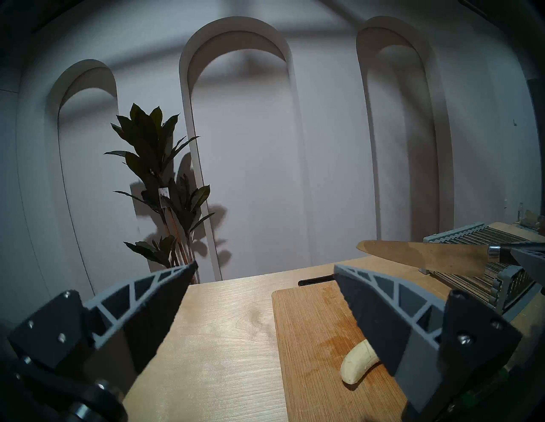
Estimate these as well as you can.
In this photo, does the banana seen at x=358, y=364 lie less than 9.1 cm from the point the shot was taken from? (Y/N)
N
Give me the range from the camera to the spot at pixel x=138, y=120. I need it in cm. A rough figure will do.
103 cm
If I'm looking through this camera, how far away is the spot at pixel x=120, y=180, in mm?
1578 mm
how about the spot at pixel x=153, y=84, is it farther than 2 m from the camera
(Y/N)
N
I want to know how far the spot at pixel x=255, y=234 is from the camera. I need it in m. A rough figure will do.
1.73 m
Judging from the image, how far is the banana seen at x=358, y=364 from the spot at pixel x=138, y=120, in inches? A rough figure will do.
52 in
